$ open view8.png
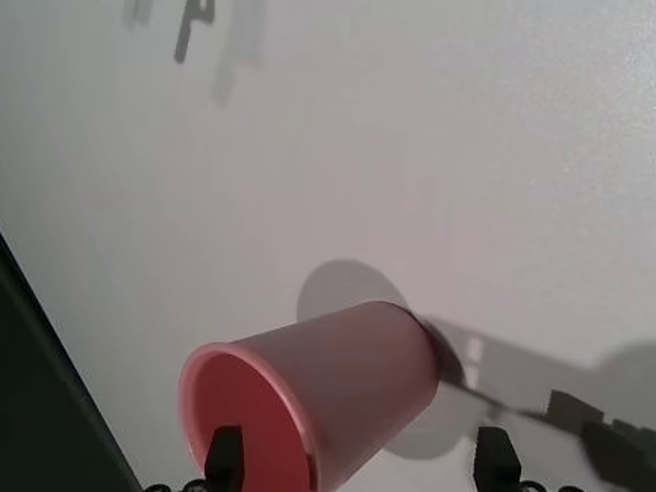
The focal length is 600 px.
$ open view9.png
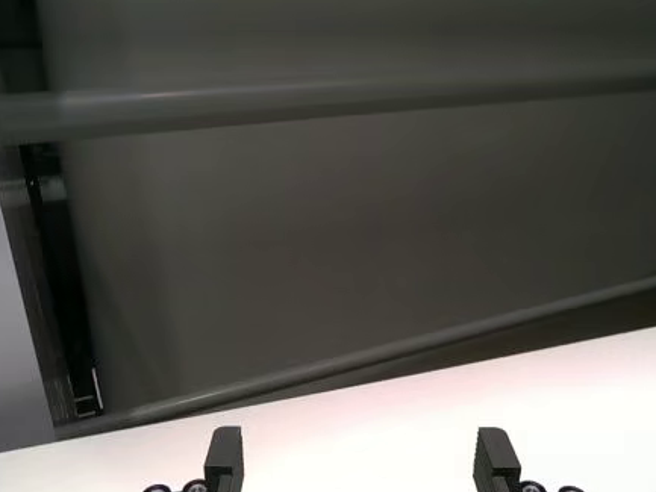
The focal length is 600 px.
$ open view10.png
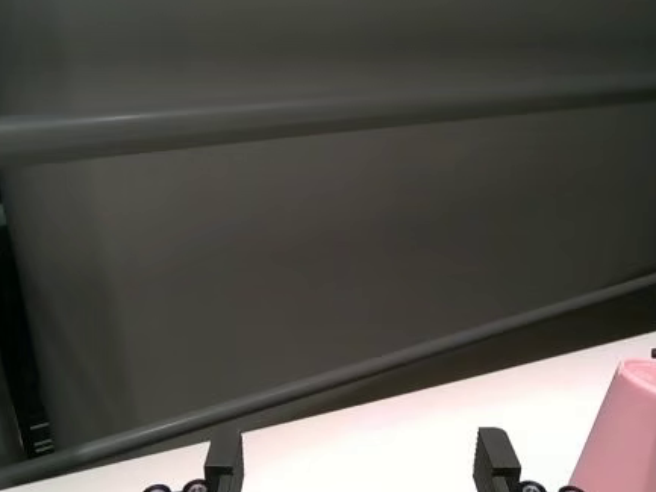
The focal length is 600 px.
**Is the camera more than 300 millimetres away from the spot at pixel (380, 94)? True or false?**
true

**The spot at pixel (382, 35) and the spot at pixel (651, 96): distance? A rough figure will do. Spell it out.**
four hundred forty-six millimetres

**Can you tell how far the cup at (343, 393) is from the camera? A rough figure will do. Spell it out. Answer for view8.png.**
one hundred eighty-three millimetres

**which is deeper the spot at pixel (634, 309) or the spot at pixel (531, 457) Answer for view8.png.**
the spot at pixel (531, 457)

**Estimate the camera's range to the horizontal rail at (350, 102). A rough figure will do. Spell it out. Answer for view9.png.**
six hundred eighty-four millimetres

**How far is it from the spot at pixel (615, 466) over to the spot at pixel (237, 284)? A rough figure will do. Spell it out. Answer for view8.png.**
one hundred ninety-three millimetres

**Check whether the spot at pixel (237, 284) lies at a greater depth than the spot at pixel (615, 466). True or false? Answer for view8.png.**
true

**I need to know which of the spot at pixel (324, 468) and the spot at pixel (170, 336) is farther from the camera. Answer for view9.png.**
the spot at pixel (170, 336)

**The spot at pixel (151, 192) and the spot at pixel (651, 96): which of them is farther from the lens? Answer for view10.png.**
the spot at pixel (651, 96)

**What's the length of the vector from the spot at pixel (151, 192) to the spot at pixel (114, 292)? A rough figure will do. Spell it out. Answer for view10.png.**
one hundred forty-nine millimetres

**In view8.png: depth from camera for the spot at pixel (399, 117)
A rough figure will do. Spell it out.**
two hundred twenty-three millimetres

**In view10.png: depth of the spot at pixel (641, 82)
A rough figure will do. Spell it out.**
nine hundred fifty-one millimetres

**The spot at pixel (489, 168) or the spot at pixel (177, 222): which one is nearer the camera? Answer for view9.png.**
the spot at pixel (177, 222)

